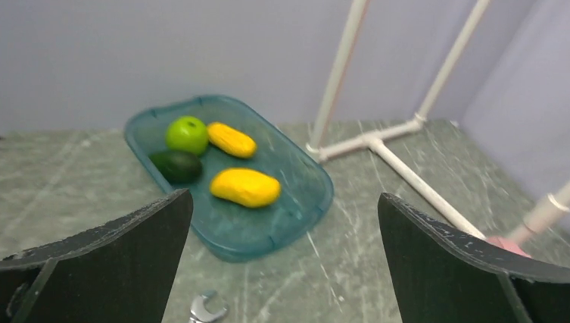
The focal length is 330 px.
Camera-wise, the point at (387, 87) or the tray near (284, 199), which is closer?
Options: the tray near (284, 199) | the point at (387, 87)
the tray near (284, 199)
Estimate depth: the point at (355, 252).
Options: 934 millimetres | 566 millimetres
566 millimetres
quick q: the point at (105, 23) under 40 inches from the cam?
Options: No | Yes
Yes
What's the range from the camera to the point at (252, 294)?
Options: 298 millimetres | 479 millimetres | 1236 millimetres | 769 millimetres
479 millimetres
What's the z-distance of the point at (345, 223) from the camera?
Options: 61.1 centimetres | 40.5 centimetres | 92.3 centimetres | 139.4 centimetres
61.1 centimetres
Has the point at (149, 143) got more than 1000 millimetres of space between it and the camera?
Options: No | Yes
No
